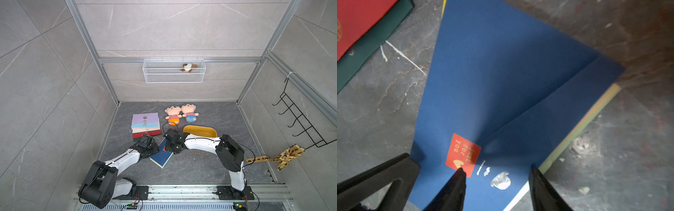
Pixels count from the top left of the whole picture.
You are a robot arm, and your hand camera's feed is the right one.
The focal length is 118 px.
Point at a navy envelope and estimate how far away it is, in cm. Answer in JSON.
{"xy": [501, 73], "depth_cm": 8.4}
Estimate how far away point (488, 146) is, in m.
0.102
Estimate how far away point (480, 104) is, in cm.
9.5
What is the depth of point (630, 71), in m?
0.063
